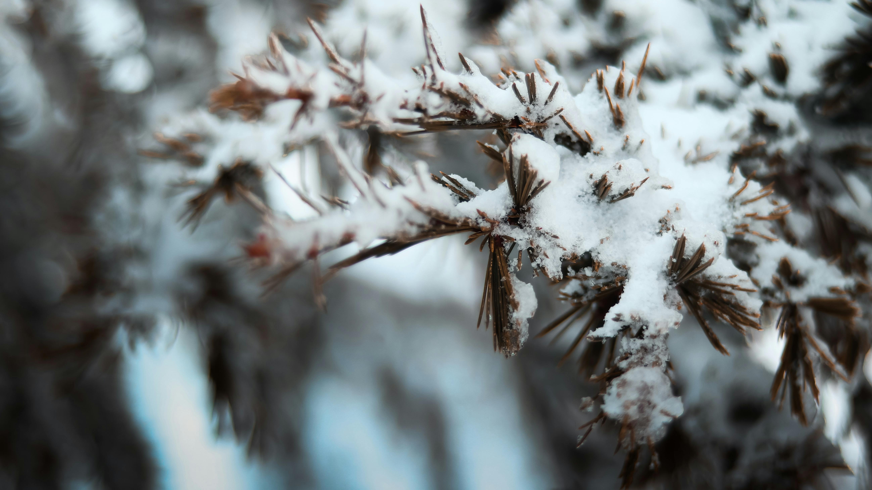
<question>Tell me how far into the scene the snow-laden conifer sprig at (525, 219) sits, measured from the camera.</question>
<answer>0.155 metres</answer>
